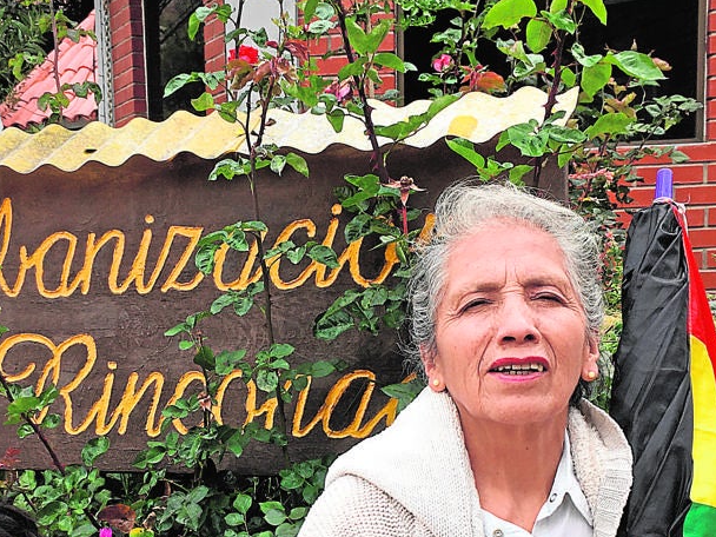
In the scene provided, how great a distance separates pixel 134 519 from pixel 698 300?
132 cm

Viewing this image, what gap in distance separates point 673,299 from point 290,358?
2.73 ft

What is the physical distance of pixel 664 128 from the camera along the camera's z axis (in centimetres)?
302

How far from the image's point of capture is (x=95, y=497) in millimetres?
2245

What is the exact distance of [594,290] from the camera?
178 centimetres

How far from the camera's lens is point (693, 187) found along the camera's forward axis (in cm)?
422

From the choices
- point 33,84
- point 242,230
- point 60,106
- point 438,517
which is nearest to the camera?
point 438,517

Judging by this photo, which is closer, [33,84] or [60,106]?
[60,106]

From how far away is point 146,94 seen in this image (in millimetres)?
6695

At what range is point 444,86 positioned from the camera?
295cm

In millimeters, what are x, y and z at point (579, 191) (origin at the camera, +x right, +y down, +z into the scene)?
(626, -219, 2779)

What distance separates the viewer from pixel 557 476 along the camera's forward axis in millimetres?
1703

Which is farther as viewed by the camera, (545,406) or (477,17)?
(477,17)

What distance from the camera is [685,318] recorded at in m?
1.81

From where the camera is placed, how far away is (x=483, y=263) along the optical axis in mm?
1651

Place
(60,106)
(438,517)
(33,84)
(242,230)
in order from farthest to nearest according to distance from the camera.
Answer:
1. (33,84)
2. (60,106)
3. (242,230)
4. (438,517)

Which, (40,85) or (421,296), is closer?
(421,296)

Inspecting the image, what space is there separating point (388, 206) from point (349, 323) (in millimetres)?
265

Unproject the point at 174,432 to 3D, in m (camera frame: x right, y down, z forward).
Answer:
(-0.43, 0.38, 2.19)

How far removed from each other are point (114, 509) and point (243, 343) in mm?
497

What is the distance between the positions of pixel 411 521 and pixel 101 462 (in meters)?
0.99

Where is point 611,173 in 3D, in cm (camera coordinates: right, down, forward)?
(75, -28, 292)

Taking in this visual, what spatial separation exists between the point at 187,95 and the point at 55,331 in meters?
4.26
